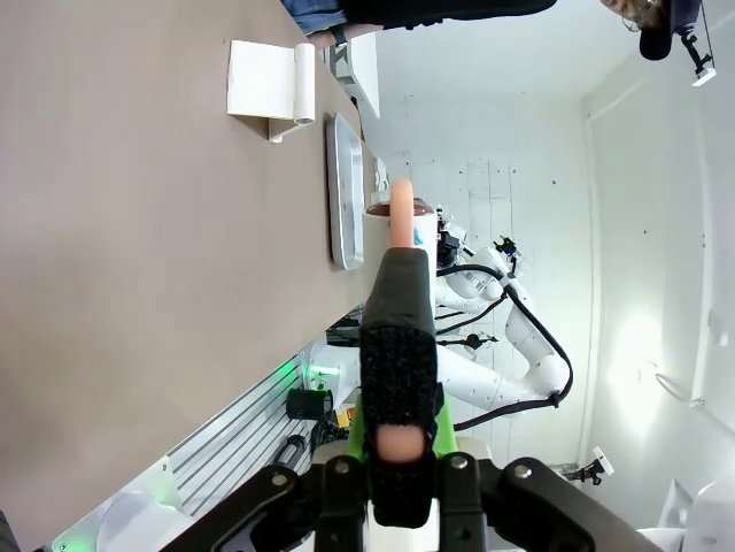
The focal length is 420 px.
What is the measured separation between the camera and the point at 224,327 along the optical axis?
0.447 m

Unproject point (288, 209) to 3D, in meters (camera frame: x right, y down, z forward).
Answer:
(-0.127, -0.117, 0.657)

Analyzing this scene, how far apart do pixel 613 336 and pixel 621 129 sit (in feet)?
5.560

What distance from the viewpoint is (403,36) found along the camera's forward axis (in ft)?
9.279

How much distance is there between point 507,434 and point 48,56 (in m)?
4.379

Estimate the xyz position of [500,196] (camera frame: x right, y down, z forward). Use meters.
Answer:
(1.241, -0.809, 3.723)

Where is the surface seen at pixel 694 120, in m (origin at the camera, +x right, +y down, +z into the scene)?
(1.867, -0.928, 1.726)

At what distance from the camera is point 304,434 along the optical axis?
1.038m

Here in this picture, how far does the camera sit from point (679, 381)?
6.630 feet

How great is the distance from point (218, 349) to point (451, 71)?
11.727 ft

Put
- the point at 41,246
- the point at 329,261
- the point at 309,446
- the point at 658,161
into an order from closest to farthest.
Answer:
the point at 41,246, the point at 329,261, the point at 309,446, the point at 658,161

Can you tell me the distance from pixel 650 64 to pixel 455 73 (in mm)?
1736

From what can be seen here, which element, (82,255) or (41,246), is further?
(82,255)

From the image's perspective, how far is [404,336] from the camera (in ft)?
0.323

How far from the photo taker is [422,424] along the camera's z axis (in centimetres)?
10.1

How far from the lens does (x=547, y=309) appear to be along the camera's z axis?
3669 mm

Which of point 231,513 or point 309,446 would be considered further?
point 309,446

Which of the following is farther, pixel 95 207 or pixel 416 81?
pixel 416 81

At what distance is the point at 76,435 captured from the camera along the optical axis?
0.730 ft

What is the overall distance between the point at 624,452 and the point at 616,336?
0.964 metres

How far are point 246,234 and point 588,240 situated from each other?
3729 mm

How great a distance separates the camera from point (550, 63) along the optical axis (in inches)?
111.99

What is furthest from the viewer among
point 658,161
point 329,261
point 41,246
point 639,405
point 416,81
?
point 416,81
